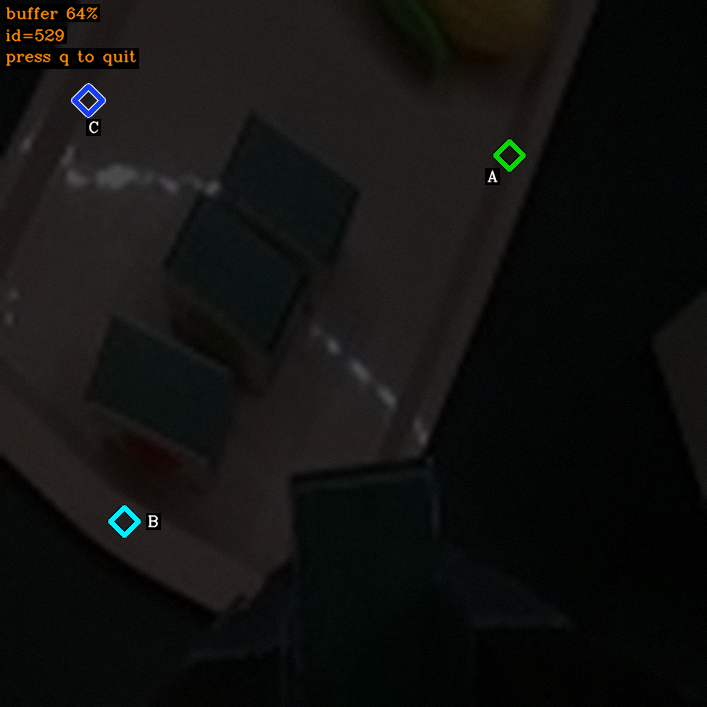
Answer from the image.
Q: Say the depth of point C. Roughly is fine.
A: 328 millimeters.
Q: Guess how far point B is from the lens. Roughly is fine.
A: 288 millimeters.
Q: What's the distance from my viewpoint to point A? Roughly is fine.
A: 337 millimeters.
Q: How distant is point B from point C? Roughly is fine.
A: 111 millimeters.
